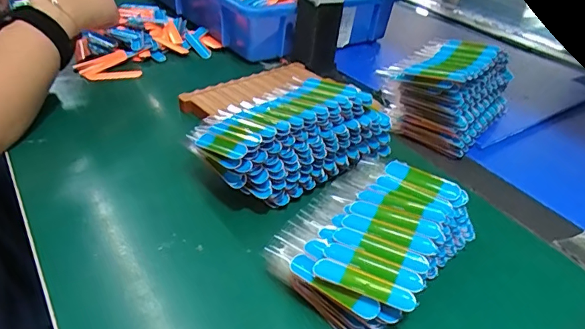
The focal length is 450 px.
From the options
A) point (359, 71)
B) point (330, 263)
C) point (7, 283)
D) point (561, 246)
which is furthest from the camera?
point (359, 71)

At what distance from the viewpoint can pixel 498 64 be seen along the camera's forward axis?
1.689ft

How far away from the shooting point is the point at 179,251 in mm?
329

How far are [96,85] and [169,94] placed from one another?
89 millimetres

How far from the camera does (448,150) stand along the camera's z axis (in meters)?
0.46

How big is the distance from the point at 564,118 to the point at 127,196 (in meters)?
0.52

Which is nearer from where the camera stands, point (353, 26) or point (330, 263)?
point (330, 263)

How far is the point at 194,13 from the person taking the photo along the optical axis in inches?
29.64

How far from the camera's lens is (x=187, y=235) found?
34.0 cm

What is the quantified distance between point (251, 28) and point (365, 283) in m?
0.41

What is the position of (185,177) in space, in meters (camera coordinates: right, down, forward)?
(-0.095, 0.012, 0.398)

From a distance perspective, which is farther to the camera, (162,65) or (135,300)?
(162,65)

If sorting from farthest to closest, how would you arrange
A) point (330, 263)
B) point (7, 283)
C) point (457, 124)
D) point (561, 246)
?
1. point (7, 283)
2. point (457, 124)
3. point (561, 246)
4. point (330, 263)

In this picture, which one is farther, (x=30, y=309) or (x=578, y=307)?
(x=30, y=309)

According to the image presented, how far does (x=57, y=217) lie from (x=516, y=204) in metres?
0.39

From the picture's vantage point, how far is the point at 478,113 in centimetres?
48.3

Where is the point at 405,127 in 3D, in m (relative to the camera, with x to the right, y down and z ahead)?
(0.122, -0.040, 0.484)

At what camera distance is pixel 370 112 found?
43.1 centimetres

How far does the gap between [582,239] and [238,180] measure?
287mm

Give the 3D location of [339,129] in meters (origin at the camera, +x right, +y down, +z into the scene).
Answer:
(0.041, -0.031, 0.398)

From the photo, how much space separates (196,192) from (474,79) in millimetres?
299

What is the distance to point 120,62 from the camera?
560 millimetres

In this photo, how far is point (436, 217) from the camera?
31.6 cm
